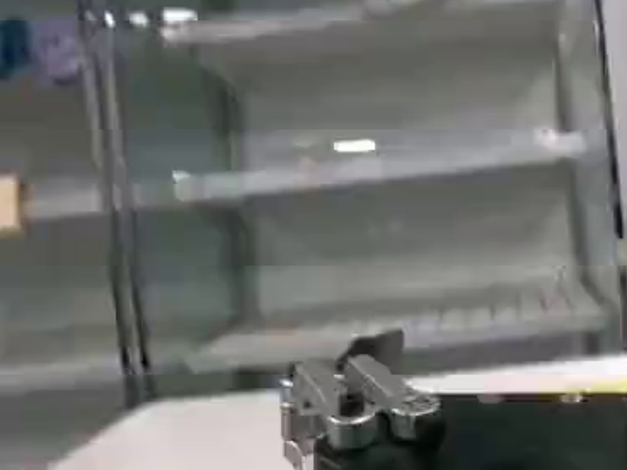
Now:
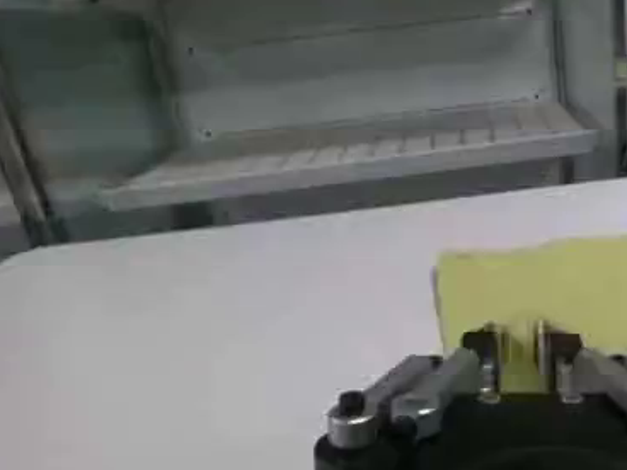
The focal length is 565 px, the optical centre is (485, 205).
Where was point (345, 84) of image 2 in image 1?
[393, 263]
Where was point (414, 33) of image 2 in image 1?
[455, 221]
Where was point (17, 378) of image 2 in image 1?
out of view
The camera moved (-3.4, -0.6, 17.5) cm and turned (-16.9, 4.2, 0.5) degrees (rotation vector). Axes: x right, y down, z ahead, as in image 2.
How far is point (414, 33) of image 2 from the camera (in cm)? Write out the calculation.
Same point in image 1: (455, 221)
Lens distortion: small
Without the rotation = (455, 221) rotated by (16.9, -4.2, -0.5) degrees = (410, 51)
Shift in y = 51 - 33 = 18 px
Pixels from centre = 51 - 205 = -154 px
Depth = (focal length * move down - pixels from centre * move ahead) / shift = (565 * (-0.6) - (-154) * 17.5) / 18 = (-339 - (-2695)) / 18 = 2356 / 18 = 130.9 cm
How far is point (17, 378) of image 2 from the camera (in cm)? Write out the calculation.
Same point in image 1: out of view, so can't triangulate
Depth: about 34.6 cm
